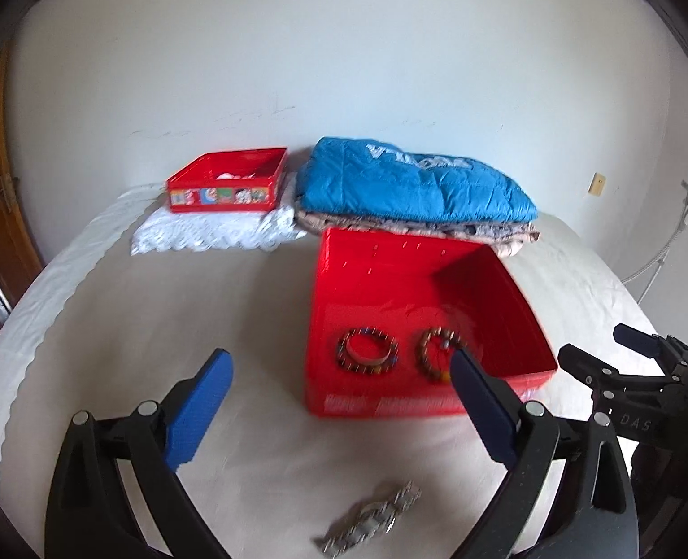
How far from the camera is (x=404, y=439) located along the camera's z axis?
0.22 m

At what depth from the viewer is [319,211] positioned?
0.46 metres

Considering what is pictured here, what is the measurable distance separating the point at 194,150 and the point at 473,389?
0.80 meters

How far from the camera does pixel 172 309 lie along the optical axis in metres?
0.31

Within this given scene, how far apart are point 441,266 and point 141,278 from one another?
0.47 meters

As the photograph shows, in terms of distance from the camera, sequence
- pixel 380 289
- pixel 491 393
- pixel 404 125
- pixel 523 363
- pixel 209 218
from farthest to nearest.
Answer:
pixel 404 125 → pixel 209 218 → pixel 380 289 → pixel 523 363 → pixel 491 393

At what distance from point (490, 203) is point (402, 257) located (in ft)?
0.71

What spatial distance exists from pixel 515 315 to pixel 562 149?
0.76 m

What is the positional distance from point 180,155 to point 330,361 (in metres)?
0.70

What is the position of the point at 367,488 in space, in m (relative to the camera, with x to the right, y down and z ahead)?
(0.020, 0.174, 0.181)

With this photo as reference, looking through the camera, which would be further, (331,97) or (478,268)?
(331,97)

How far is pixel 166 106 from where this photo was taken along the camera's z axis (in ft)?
1.69

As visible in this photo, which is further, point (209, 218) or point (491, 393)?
point (209, 218)

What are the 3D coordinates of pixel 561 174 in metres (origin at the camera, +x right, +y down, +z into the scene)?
(0.742, -0.357, 0.670)

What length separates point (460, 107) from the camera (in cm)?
57.3

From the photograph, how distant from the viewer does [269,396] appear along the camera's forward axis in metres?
0.24

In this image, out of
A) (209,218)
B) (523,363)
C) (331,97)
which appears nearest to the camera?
(523,363)

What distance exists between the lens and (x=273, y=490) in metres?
0.17

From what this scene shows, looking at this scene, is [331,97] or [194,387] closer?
[194,387]

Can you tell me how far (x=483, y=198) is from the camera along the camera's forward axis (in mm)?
441

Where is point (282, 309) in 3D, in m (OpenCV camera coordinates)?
(-0.075, 0.037, 0.332)

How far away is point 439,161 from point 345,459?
21.22 inches

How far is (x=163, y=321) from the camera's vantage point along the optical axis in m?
0.29
